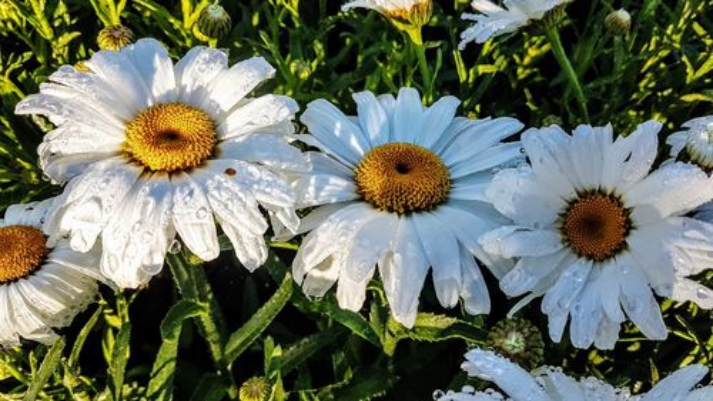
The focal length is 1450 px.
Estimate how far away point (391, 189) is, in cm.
42.4
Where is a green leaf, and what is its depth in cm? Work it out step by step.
Pixel: (431, 330)
Edge pixels: (388, 334), (479, 327)
Apparent size = sqrt((479 - 388)^2 + (334 - 327)^2) = 91 px
Physical size ≈ 2.7 cm
Depth = focal length * physical size / apparent size = 1450 * 2.7 / 91 = 43.0 cm
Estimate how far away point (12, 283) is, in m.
0.436
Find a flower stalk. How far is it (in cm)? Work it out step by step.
Pixel: (566, 67)
Edge pixels: (548, 26), (588, 122)
Apparent size = sqrt((588 - 548)^2 + (122 - 26)^2) = 104 px
Physical size ≈ 3.3 cm
Depth = focal length * physical size / apparent size = 1450 * 3.3 / 104 = 46.0 cm
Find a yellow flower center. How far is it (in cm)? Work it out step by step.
Pixel: (402, 179)
Edge pixels: (355, 174), (449, 183)
Apparent size = sqrt((449 - 355)^2 + (183 - 174)^2) = 94 px
Physical size ≈ 2.8 cm
Depth = focal length * physical size / apparent size = 1450 * 2.8 / 94 = 43.2 cm
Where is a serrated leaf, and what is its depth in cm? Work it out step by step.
Pixel: (170, 348)
Edge pixels: (154, 398), (186, 300)
Apparent size = sqrt((186 - 154)^2 + (398 - 300)^2) = 103 px
Physical size ≈ 3.2 cm
Depth = focal length * physical size / apparent size = 1450 * 3.2 / 103 = 45.0 cm
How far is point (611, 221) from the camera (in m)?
0.409
